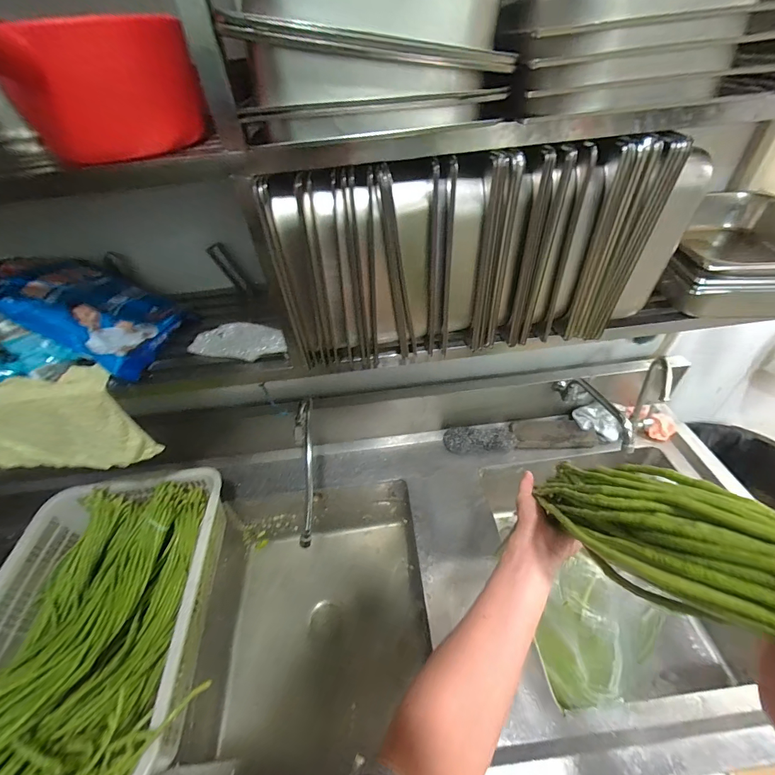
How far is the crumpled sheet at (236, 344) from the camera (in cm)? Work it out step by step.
Opposite edges: (194, 338), (287, 348)
Actual size ≈ 14.8 cm
Size in the image = sqrt((287 - 194)^2 + (348 - 338)^2) = 94 px
Focal length ≈ 360 px
Depth = focal length * actual size / size in the image = 360 * 14.8 / 94 = 56.7 cm
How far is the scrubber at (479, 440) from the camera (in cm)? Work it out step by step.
Opposite edges: (443, 443), (515, 437)
Actual size ≈ 19.3 cm
Size in the image = sqrt((515 - 443)^2 + (443 - 437)^2) = 72 px
Depth = focal length * actual size / size in the image = 360 * 19.3 / 72 = 96.5 cm
